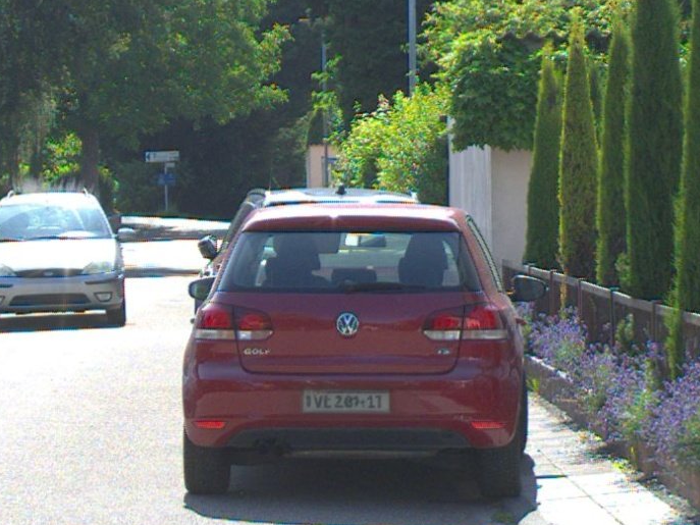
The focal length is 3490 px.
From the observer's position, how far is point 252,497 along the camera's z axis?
17799 mm

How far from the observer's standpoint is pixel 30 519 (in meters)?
16.4

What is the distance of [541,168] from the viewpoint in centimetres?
2939

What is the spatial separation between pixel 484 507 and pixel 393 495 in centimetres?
68

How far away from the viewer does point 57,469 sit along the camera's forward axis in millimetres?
19240

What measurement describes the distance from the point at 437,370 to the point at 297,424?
0.74 meters

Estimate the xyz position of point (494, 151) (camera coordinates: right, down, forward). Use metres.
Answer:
(1.38, -1.05, 33.41)

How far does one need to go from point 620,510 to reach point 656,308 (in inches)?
120

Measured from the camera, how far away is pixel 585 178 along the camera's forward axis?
27.9 meters

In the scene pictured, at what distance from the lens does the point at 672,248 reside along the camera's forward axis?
19230 millimetres

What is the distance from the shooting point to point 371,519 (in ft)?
54.9

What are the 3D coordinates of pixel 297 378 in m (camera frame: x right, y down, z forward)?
(-0.26, 0.57, 17.27)

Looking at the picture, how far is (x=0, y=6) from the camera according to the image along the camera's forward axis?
207ft

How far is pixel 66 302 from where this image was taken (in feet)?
127

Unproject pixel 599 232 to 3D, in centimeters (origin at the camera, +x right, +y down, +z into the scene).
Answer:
(167, -20, 2351)
